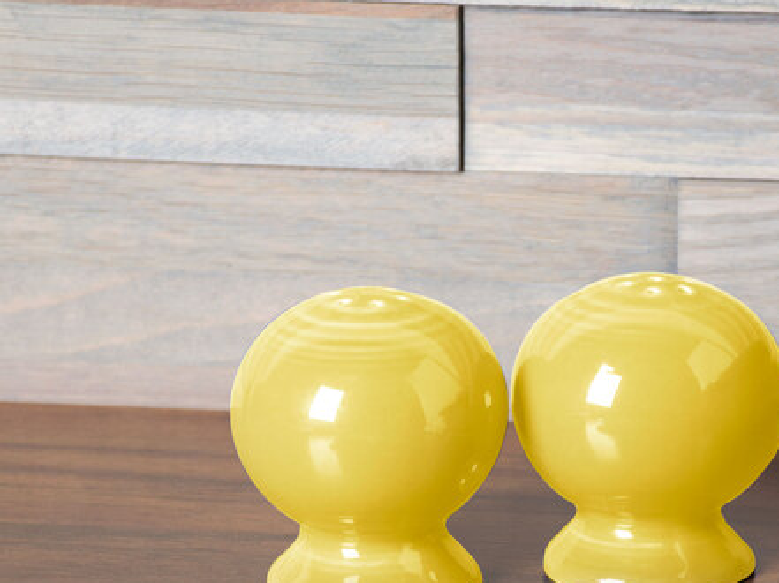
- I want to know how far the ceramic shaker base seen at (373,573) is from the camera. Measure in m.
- 0.516 m.
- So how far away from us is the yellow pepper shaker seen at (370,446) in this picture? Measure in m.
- 0.500 m.
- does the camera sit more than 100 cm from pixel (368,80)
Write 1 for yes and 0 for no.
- 0
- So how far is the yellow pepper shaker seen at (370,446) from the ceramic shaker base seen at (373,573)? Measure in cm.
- 3.3 cm.
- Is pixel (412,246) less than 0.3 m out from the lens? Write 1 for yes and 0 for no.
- 0
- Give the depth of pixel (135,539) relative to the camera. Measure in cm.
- 56.0 cm.
